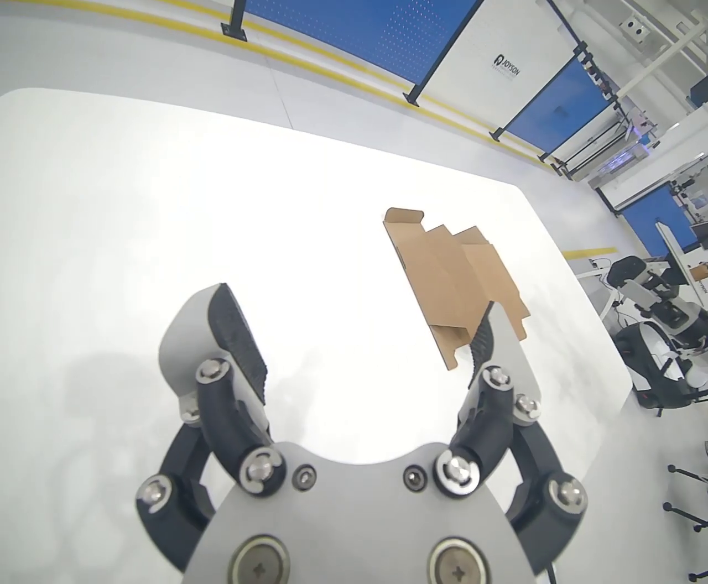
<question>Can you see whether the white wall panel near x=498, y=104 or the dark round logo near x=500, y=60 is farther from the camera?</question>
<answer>the white wall panel</answer>
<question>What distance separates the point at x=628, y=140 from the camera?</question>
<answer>~3.67 meters</answer>
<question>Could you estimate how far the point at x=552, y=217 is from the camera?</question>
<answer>~2.89 meters</answer>
